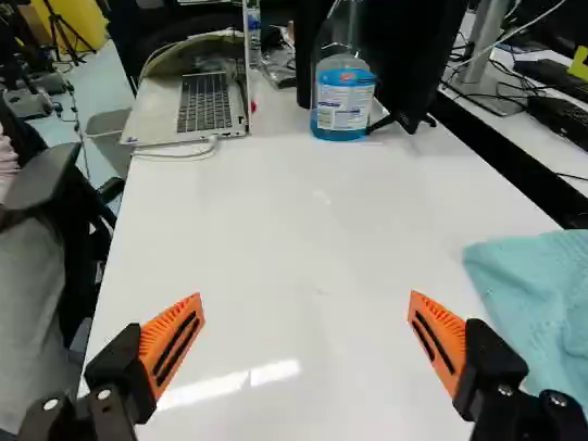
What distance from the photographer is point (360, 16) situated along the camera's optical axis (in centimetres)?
38.7

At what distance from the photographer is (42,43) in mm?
2843

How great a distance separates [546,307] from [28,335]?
2.465 ft

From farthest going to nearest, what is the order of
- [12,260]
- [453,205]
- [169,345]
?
[12,260] → [453,205] → [169,345]

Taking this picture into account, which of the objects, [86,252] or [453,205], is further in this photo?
[86,252]

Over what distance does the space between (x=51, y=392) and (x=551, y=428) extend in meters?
0.664

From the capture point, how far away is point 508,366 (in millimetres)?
95

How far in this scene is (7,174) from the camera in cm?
54.3

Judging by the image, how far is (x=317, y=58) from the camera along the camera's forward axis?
42.4 cm

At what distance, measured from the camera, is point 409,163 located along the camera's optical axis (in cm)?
45.0

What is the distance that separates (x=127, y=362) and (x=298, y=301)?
18.7cm

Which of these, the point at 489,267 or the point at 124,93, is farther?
the point at 124,93

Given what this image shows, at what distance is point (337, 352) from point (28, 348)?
54.8 centimetres

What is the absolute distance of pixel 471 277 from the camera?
291mm

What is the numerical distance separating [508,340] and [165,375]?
0.294 m

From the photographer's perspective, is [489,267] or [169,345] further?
[489,267]

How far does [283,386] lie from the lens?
0.719 ft

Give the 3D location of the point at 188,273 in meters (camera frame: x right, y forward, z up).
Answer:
(-0.122, 0.302, -0.061)

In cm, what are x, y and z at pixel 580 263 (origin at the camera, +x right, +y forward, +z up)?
(31.4, 26.2, -4.6)

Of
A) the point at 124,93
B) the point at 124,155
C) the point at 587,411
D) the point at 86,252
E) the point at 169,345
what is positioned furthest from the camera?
the point at 124,93

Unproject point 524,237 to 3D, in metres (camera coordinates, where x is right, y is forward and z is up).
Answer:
(0.268, 0.287, -0.019)

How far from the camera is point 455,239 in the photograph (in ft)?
1.089

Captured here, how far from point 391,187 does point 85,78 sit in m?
3.466
